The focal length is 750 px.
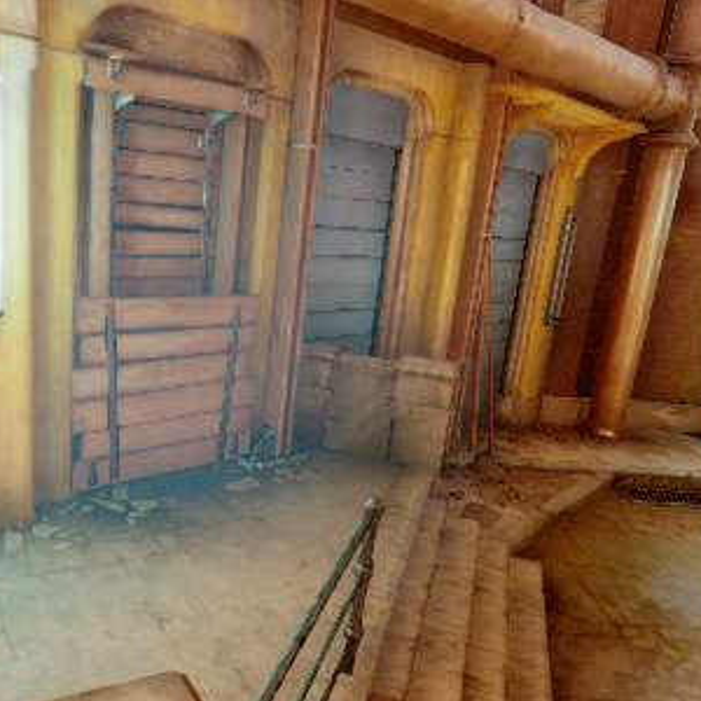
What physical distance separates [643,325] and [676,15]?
3.88 m

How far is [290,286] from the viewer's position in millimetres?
6571

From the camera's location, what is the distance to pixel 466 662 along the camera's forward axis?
481cm

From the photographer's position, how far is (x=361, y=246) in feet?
25.7

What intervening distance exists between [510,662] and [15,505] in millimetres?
3609

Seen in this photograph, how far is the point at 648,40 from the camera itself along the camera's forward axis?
10.3 meters

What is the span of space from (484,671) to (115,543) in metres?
2.61

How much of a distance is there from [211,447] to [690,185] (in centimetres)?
803

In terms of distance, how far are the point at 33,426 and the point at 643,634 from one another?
5.01 metres

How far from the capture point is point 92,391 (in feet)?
18.0

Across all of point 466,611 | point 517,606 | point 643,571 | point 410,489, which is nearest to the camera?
point 466,611

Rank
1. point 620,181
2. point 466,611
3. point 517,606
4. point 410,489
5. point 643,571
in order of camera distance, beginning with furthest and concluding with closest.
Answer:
point 620,181 → point 643,571 → point 410,489 → point 517,606 → point 466,611

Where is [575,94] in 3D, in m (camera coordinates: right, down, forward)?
(2.79, -3.15, 9.78)

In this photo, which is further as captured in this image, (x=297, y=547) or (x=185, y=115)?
(x=185, y=115)

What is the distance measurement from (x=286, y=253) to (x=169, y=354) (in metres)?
1.39

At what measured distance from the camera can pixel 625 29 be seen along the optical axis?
10208 mm

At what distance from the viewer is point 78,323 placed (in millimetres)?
5301

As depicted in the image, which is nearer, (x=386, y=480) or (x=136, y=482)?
(x=136, y=482)

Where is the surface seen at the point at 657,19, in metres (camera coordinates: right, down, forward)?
(3.93, -4.22, 10.25)

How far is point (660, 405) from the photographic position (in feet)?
38.2

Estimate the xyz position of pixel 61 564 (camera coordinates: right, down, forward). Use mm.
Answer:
(-1856, 1380, 4610)

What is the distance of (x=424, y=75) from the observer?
25.0 ft

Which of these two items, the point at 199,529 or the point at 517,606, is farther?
the point at 517,606
